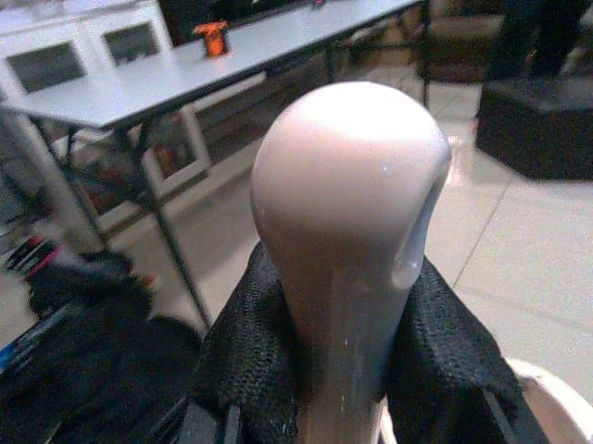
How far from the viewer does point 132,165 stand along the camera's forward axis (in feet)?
2.356

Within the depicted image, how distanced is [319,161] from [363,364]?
3.6 cm

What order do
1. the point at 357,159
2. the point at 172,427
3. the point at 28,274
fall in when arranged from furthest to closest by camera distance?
1. the point at 28,274
2. the point at 172,427
3. the point at 357,159

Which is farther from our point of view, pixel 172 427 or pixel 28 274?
pixel 28 274

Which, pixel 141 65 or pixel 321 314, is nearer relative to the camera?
pixel 321 314

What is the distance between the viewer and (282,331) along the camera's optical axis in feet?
0.209

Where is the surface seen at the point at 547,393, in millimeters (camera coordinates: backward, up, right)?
(-385, -175, 256)

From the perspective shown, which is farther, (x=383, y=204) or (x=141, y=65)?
(x=141, y=65)

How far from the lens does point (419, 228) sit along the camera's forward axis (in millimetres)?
60

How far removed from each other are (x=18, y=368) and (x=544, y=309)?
1149 mm

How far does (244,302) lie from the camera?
0.225 feet

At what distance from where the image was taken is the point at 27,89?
3.853 feet

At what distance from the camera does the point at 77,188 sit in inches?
42.21

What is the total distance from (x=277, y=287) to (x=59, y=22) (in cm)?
149.9

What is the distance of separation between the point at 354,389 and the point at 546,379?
43.0 centimetres

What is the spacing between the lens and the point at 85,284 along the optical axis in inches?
35.41

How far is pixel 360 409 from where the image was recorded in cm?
7.5

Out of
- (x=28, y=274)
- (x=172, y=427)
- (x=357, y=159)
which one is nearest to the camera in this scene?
(x=357, y=159)

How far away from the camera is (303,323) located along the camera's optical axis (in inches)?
2.40

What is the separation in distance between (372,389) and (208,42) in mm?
1063

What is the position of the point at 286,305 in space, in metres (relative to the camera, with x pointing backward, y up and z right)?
(-0.065, -0.014, -0.002)

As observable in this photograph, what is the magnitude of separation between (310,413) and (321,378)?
14 millimetres

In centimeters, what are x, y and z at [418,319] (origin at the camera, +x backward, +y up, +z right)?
(-6.3, -1.6, 2.0)
